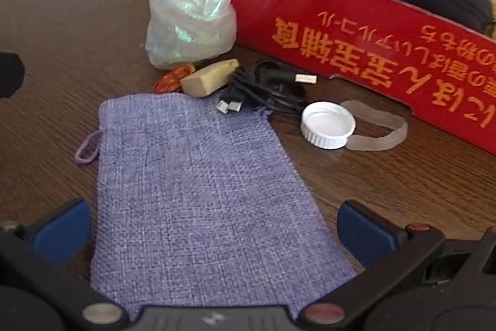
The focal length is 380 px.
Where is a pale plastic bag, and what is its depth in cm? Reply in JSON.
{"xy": [193, 17], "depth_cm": 21.4}
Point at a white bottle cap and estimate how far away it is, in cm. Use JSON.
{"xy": [329, 123], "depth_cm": 20.3}
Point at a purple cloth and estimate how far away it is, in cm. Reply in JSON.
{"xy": [210, 217], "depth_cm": 15.8}
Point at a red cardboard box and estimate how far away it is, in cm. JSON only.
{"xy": [458, 82], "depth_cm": 18.7}
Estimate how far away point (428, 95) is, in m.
0.205
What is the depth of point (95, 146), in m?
0.197
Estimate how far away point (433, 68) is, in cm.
19.3
